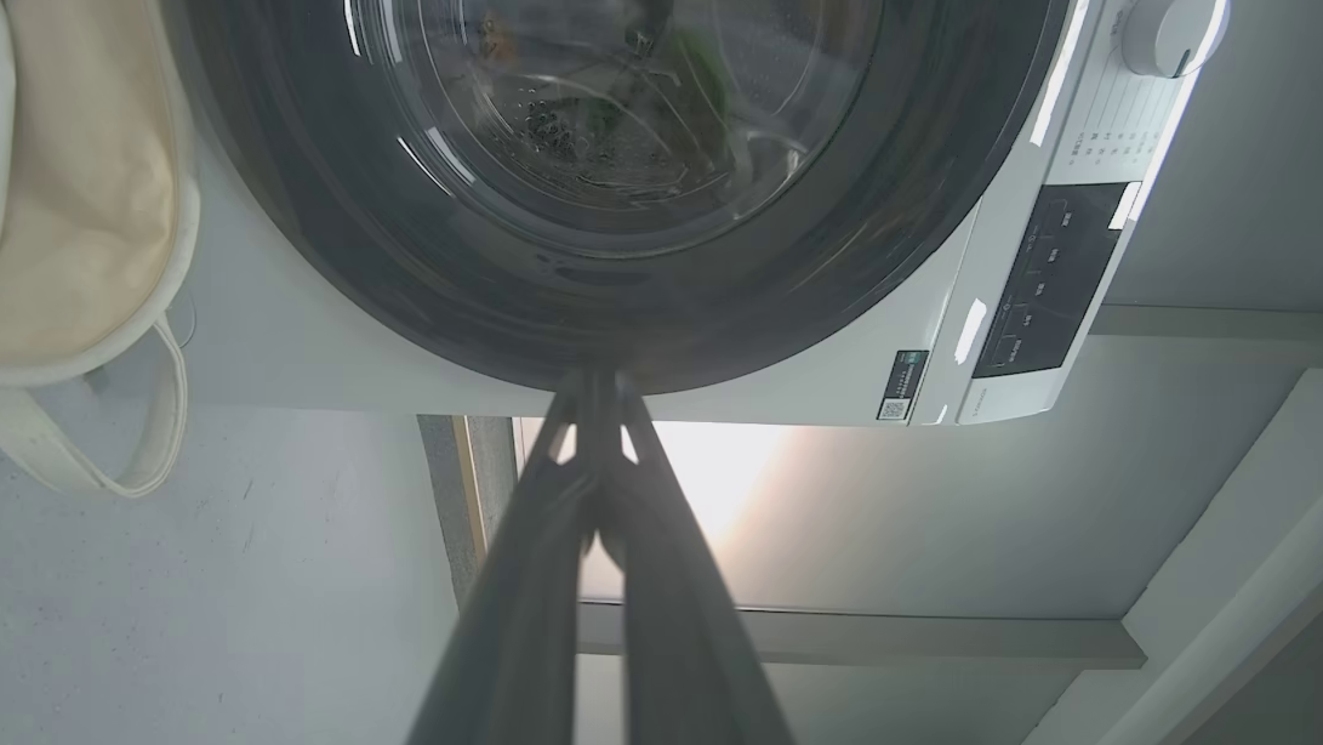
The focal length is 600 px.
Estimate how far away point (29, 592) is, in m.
0.490
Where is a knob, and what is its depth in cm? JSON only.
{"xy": [1173, 27], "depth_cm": 31.8}
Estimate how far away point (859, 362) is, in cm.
43.9
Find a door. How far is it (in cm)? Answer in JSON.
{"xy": [929, 140], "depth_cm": 35.5}
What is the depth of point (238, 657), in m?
0.776
